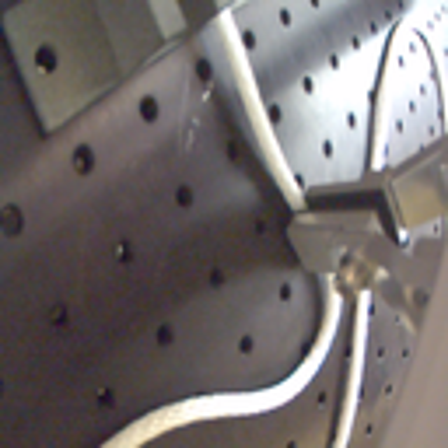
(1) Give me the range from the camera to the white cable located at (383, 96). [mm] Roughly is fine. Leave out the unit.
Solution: 185
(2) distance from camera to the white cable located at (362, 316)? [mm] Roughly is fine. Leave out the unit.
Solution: 173
